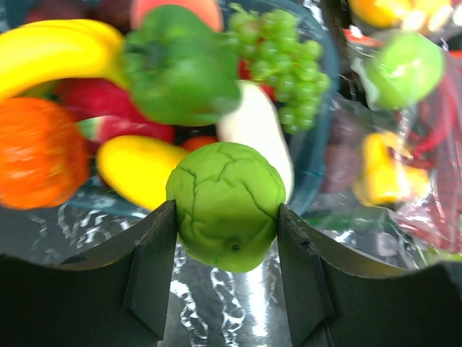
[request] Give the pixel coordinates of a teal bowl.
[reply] [312, 157]
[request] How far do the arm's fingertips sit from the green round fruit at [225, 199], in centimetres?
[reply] 2.2 cm
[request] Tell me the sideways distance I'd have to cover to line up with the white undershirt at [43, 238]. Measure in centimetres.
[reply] white undershirt not visible
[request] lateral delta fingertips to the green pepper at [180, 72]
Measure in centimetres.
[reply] left: 3.1 cm
